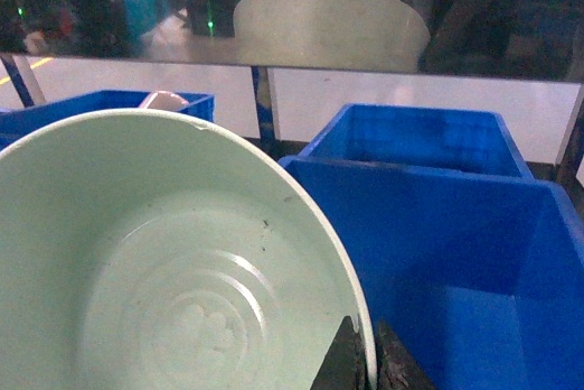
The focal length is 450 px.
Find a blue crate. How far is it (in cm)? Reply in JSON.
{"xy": [469, 141], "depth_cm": 95.9}
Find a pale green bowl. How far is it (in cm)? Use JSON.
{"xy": [156, 287], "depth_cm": 14.1}
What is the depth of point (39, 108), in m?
0.944
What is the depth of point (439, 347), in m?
0.540
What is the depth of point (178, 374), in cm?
13.8
